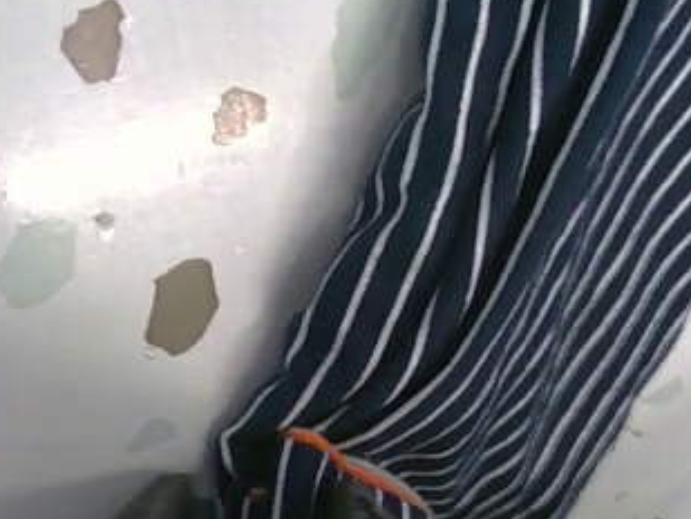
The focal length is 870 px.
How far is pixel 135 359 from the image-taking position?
0.447ft

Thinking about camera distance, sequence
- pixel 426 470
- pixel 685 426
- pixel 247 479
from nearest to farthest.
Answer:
pixel 247 479
pixel 426 470
pixel 685 426

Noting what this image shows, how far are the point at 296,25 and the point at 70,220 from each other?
0.046 m

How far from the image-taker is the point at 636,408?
8.69 inches

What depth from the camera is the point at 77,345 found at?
13.0 centimetres

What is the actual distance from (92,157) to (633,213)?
10.9 cm

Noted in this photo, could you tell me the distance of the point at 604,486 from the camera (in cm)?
22.3

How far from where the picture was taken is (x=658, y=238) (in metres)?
0.186

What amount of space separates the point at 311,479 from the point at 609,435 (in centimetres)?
8.2

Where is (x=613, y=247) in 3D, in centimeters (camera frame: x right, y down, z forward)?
(5.4, -0.2, 18.0)

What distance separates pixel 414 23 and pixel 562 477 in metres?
0.103

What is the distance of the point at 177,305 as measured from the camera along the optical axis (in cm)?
13.8

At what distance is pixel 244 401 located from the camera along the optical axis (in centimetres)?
15.1

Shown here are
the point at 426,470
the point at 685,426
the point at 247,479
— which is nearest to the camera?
the point at 247,479

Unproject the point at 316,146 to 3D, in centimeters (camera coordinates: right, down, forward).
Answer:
(-0.5, -1.8, 14.6)

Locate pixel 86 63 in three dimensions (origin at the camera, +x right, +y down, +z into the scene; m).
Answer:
(-0.035, -0.027, 0.121)

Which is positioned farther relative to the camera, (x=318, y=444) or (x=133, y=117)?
(x=318, y=444)

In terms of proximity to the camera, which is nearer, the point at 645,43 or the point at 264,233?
the point at 264,233

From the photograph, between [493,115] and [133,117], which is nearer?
[133,117]

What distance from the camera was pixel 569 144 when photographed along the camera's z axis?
0.161m

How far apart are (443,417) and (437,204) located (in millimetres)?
41

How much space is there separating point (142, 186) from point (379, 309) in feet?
0.149

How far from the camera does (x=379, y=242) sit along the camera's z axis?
0.149m
